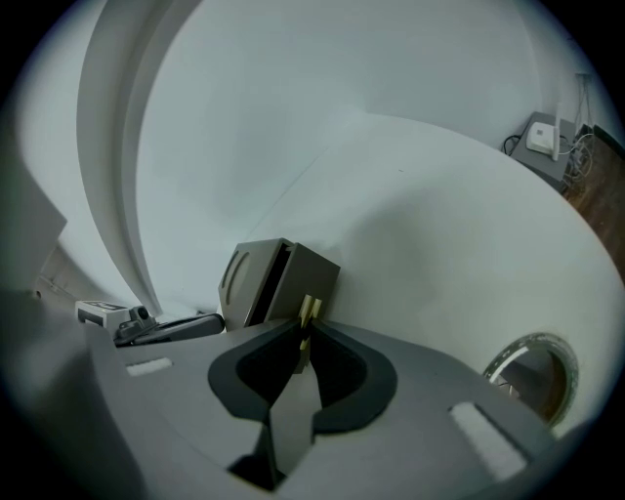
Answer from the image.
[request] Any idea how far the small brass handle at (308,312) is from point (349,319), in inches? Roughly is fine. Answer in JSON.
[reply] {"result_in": 2}
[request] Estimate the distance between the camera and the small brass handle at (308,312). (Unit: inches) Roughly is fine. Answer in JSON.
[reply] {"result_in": 4}
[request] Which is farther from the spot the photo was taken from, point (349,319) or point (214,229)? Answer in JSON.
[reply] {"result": "point (214,229)"}
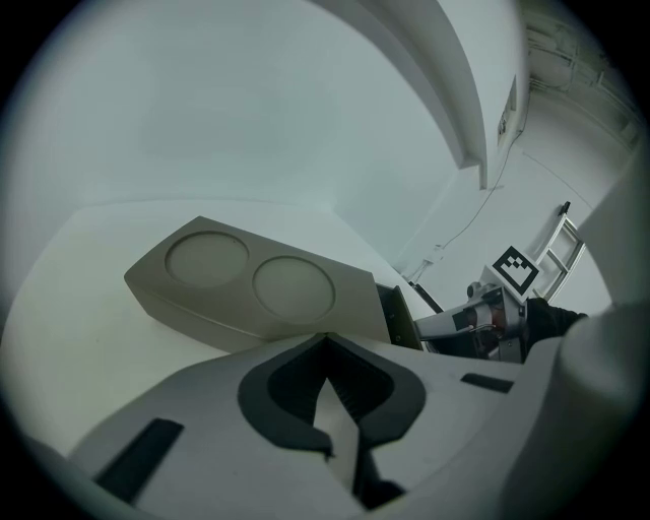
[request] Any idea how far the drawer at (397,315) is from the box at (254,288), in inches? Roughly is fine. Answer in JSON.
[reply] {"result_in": 7}
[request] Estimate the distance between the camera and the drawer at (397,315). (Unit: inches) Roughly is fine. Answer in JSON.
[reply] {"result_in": 7}
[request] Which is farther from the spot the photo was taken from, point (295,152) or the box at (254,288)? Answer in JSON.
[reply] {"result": "point (295,152)"}
